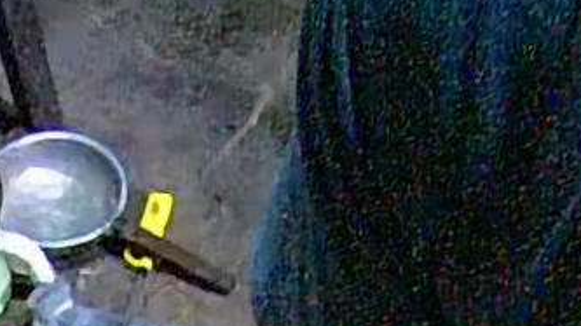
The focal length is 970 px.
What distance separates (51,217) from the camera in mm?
1382

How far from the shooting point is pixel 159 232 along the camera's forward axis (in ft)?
4.529

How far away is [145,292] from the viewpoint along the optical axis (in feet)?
4.123

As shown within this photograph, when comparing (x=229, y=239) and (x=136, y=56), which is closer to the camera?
(x=229, y=239)

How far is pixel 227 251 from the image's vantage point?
1.308m

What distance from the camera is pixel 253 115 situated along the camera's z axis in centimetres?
146.9

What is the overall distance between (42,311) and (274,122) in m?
0.473

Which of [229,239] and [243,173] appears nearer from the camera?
[229,239]

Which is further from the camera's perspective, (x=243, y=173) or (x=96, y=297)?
(x=243, y=173)

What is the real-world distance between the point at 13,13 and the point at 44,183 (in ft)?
0.836

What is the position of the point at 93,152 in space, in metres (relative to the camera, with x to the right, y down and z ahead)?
(-0.285, -0.015, 1.393)

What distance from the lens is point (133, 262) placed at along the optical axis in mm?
1290

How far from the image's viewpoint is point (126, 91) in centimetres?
159.5

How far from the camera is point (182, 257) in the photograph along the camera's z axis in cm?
131.8

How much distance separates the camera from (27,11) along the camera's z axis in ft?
4.695

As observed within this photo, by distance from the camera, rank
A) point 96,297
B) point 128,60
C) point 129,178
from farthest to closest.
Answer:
1. point 128,60
2. point 129,178
3. point 96,297

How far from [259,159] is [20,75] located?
40.4 cm

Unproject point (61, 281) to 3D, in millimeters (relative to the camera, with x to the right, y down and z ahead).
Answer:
(-299, 155, 1252)

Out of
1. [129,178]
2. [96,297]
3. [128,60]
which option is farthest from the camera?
[128,60]

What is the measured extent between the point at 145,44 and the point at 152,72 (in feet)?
0.171

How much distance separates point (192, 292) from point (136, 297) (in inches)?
2.87

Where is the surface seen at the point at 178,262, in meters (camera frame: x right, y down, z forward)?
(-0.153, 0.135, 1.310)

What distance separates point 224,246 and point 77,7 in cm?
43.9
